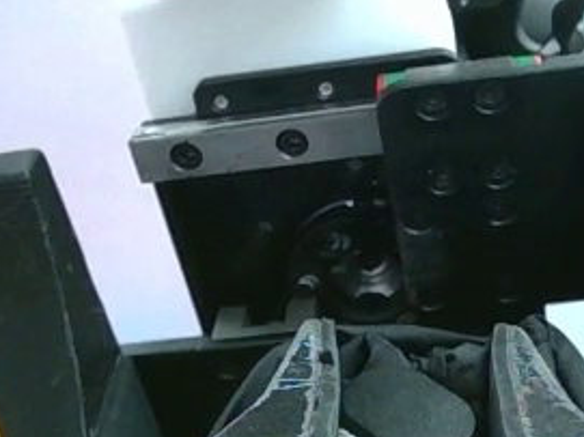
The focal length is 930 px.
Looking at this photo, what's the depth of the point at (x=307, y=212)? About 0.188 m.
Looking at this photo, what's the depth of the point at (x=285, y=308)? About 0.198 m.
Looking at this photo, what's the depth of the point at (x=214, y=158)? About 0.175 m.
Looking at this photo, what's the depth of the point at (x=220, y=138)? About 0.173 m.
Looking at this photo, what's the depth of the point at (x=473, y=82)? About 0.155 m.
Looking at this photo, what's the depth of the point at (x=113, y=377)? About 0.178 m.
